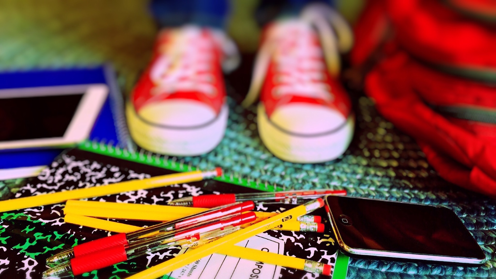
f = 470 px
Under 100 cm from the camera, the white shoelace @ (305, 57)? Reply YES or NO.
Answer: YES.
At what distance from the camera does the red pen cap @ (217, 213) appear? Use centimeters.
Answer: 32.7 cm.
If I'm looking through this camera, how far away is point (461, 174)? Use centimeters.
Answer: 38.3 cm.
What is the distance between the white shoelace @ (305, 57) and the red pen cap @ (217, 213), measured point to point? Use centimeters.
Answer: 24.4 cm.
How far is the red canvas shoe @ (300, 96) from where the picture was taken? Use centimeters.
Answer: 44.2 cm.
